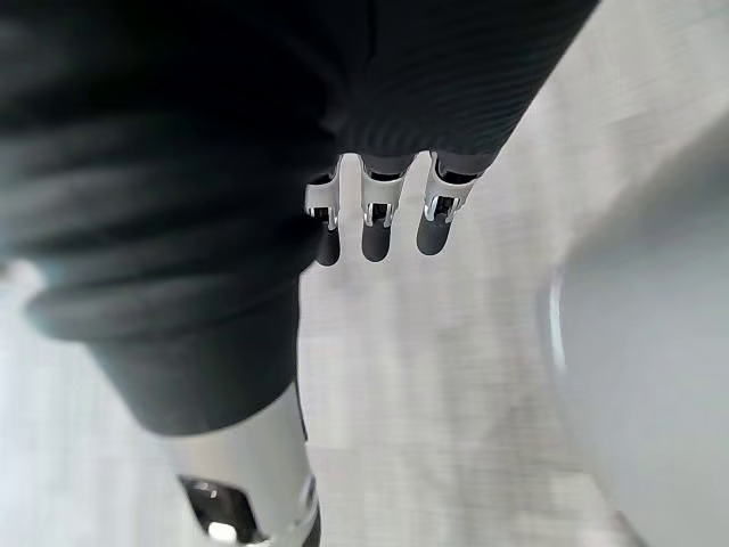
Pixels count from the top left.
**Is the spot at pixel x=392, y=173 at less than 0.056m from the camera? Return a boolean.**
false

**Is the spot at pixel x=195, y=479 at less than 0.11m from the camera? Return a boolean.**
true

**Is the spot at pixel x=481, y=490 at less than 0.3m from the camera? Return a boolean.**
false

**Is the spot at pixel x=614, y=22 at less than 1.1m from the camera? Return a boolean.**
true

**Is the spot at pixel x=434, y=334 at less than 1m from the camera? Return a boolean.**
true

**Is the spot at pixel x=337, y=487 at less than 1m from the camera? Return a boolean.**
true

